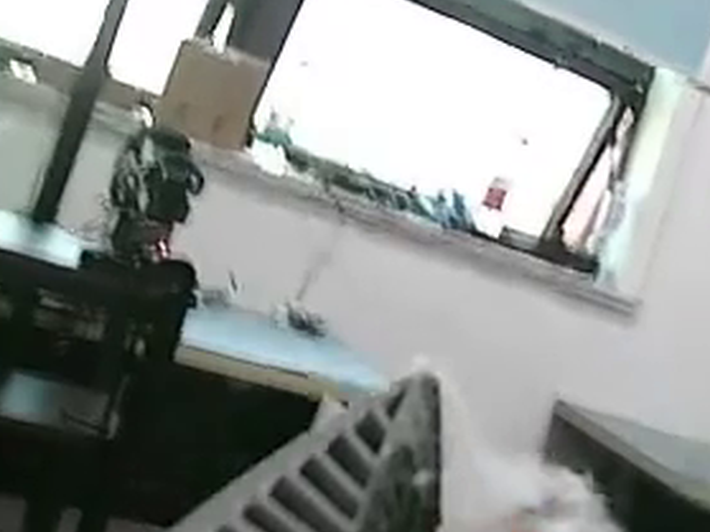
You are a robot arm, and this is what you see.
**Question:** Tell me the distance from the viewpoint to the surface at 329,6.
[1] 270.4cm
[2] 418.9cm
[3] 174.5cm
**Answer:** [3] 174.5cm

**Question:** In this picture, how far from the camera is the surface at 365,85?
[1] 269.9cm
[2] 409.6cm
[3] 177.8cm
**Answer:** [3] 177.8cm

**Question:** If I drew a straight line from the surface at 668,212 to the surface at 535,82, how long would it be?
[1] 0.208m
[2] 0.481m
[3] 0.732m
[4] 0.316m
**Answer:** [4] 0.316m

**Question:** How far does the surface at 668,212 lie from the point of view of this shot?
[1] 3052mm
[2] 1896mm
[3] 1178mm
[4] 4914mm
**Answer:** [2] 1896mm

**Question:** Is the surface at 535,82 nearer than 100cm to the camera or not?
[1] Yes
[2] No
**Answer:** [2] No

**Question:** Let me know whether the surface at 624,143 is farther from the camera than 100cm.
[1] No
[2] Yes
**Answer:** [2] Yes

